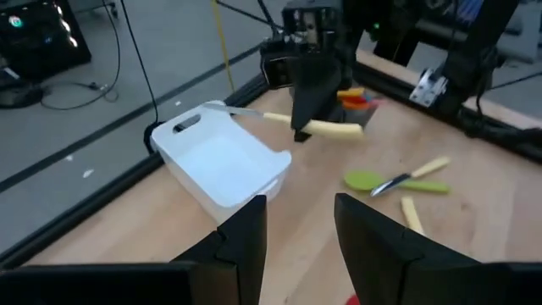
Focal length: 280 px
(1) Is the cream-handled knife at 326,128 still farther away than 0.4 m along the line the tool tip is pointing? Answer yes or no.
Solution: No
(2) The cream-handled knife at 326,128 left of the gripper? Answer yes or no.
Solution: No
